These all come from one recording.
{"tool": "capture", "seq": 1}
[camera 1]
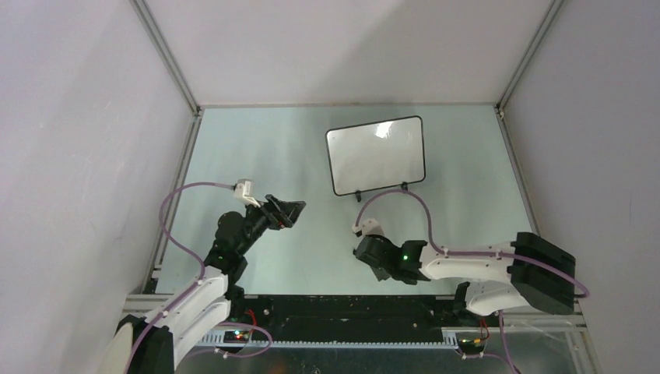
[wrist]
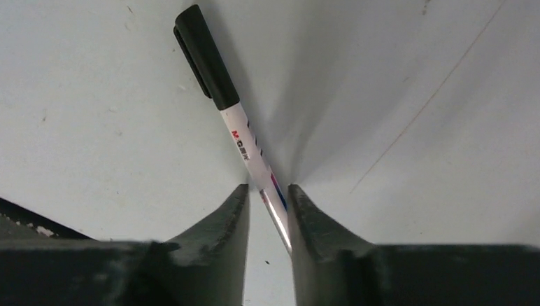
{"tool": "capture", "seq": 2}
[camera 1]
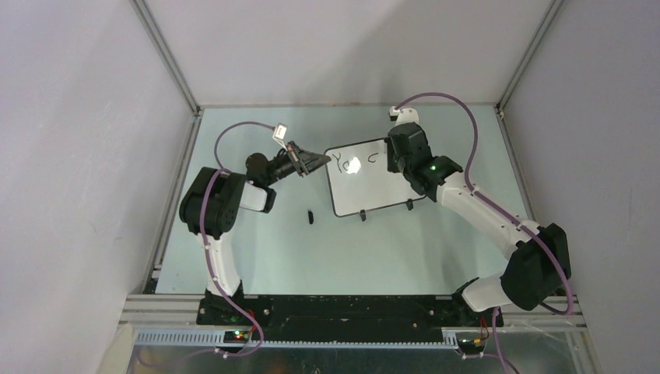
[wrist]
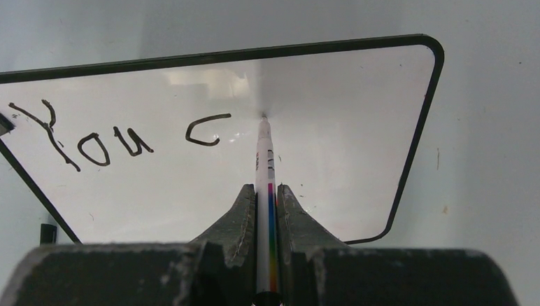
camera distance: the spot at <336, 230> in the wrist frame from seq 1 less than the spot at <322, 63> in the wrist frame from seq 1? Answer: Yes.
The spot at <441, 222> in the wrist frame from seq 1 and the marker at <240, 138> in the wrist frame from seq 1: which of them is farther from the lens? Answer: The spot at <441, 222> in the wrist frame from seq 1.
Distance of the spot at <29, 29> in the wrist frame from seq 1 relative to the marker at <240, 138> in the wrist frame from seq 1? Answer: 9.8 cm.
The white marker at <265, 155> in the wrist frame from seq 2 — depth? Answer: 16.3 cm.
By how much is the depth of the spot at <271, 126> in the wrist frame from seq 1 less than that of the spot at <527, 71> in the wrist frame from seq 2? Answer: 21.0 cm.
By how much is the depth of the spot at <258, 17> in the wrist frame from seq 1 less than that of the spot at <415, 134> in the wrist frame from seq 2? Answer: 9.1 cm.
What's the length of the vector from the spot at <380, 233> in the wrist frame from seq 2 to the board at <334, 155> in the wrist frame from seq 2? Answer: 11.6 cm.
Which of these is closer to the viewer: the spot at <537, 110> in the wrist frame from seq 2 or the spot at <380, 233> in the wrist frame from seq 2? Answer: The spot at <380, 233> in the wrist frame from seq 2.
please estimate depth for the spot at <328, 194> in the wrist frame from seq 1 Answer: 15.7 cm.
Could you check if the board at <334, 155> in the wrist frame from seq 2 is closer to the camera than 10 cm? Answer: No.
